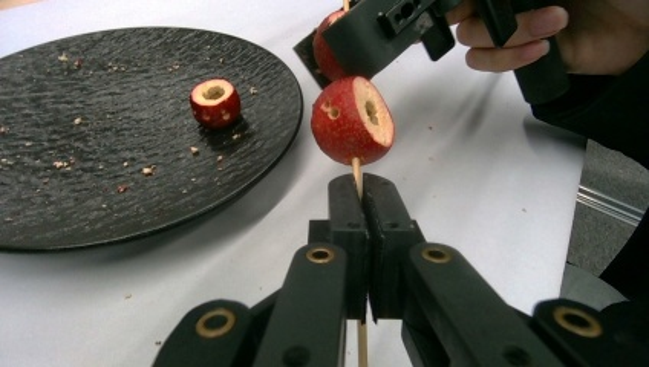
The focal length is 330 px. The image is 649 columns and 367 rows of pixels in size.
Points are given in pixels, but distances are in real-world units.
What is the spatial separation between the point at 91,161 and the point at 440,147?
21.1 cm

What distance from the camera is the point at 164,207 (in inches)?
6.06

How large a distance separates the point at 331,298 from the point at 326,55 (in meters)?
0.10

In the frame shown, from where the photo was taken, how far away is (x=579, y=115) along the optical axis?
21.4 centimetres

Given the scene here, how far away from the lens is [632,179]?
1.18 metres

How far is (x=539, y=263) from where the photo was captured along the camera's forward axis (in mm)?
167

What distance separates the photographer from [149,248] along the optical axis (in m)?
0.16

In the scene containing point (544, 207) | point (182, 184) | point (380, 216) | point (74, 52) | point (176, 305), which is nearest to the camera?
point (380, 216)

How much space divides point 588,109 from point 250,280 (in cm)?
22.8

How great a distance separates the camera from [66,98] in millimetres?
214

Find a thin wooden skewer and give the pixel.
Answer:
(355,167)

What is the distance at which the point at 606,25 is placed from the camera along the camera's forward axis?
18.2 cm

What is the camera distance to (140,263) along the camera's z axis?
0.15 metres

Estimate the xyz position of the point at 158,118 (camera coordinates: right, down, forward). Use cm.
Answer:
(-10.6, -4.2, 21.1)

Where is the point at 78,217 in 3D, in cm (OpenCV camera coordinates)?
(-11.0, 1.5, 14.8)

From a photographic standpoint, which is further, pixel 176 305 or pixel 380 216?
pixel 176 305

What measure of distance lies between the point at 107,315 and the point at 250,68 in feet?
0.59

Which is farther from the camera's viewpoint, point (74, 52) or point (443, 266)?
point (74, 52)
